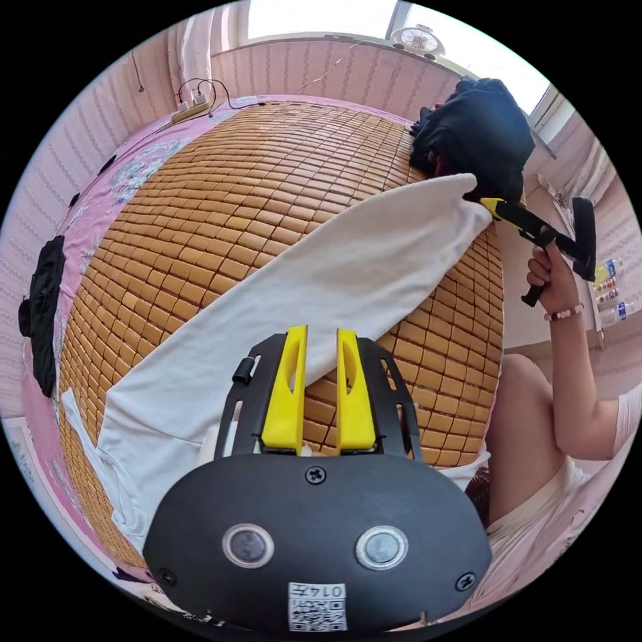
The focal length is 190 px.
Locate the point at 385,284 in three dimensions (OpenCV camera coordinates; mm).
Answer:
(84, -60, 250)

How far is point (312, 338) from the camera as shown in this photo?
8.94 inches

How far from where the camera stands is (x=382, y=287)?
9.80 inches

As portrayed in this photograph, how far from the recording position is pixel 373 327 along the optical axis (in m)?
0.235

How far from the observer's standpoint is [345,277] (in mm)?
245

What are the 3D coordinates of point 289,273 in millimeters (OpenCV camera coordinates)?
(-47, -73, 242)

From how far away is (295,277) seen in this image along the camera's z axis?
0.793 feet

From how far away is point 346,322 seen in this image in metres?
0.234

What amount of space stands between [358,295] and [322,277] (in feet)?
0.178

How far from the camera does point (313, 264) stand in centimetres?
24.3

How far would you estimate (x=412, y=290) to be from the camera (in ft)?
0.825

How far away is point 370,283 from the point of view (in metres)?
0.248

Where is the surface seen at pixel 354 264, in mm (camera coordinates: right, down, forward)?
(40, -86, 246)

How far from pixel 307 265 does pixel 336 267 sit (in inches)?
1.49
